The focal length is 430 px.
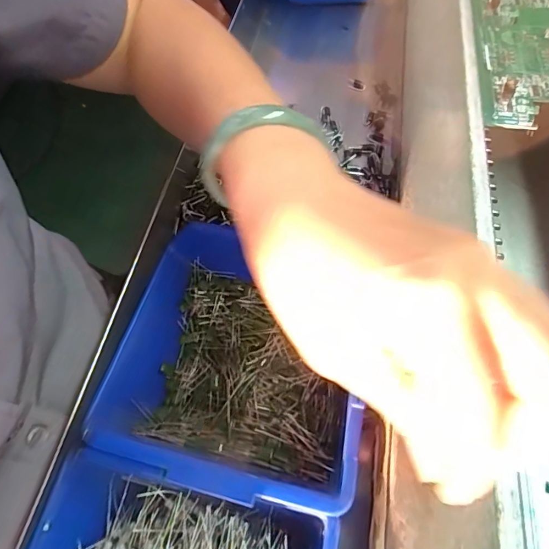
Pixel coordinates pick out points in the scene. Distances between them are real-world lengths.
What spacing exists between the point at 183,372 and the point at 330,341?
13.8cm

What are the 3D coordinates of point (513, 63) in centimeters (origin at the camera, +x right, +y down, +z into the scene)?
(17.7, -15.6, 28.8)

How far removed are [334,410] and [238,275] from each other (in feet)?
0.314

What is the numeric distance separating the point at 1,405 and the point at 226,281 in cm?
12.8

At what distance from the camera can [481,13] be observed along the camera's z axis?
31.3 cm

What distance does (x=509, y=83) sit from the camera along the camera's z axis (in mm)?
268

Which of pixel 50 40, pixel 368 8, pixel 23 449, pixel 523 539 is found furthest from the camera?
pixel 368 8

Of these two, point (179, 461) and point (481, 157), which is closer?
point (179, 461)

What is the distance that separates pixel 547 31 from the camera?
295 mm

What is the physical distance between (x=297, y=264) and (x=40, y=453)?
8.29 inches

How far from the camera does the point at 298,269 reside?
0.141 meters

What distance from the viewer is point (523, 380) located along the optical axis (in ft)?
0.412

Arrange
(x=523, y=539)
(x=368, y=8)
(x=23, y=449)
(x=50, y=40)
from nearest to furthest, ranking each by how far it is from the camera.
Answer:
(x=523, y=539) → (x=50, y=40) → (x=23, y=449) → (x=368, y=8)

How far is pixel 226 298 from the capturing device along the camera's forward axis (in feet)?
0.893

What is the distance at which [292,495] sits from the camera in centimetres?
18.1

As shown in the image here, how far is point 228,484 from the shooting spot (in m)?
0.186

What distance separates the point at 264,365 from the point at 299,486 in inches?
3.26

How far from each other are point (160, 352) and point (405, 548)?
157 mm

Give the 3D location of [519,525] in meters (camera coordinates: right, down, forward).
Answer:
(0.094, 0.094, 0.177)

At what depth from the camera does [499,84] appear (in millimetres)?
277

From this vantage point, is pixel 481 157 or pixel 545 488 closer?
pixel 545 488

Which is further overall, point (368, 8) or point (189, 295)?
point (368, 8)

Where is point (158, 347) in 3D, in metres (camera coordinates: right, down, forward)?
(-0.068, 0.041, 0.265)
